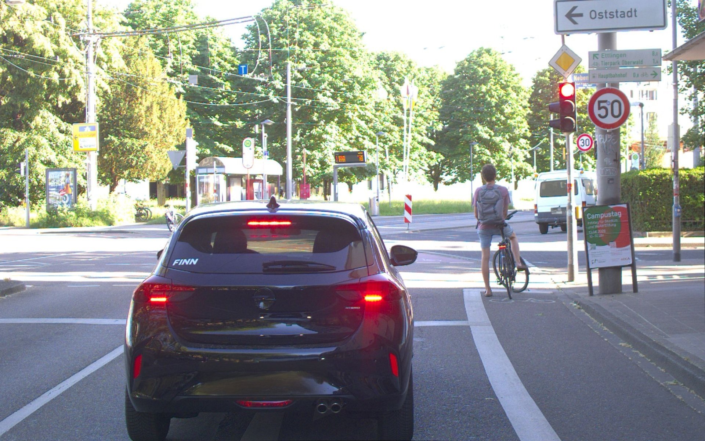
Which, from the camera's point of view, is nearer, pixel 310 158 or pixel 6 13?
pixel 6 13

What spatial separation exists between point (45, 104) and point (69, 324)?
4850cm

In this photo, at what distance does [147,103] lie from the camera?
64.0m

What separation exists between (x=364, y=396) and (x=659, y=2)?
11.9 meters

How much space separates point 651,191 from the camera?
3671 centimetres

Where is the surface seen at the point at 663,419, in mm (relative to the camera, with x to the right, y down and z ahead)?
(2138, 1375, 8578)

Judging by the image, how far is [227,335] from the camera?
22.9 ft

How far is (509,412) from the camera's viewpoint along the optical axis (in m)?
8.67

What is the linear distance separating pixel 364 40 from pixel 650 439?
2710 inches

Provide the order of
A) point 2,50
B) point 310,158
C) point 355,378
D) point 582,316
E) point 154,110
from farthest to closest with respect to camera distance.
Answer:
1. point 310,158
2. point 154,110
3. point 2,50
4. point 582,316
5. point 355,378

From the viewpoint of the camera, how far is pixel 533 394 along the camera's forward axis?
9.45 metres

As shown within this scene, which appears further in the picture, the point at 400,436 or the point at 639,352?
the point at 639,352

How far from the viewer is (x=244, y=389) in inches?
273

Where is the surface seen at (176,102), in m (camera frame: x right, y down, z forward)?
(-8.80, -5.68, 63.53)

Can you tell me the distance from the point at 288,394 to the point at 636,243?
94.6 ft

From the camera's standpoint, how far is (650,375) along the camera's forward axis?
10.4 metres

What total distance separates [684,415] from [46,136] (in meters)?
53.5

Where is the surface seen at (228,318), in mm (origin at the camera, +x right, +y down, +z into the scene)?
(-683, 571, 7060)

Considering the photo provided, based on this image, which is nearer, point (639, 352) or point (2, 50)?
point (639, 352)

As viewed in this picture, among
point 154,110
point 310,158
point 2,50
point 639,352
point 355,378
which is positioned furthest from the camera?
point 310,158

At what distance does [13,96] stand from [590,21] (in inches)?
1877

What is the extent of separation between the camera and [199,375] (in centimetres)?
692

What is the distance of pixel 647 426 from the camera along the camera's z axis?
8148mm
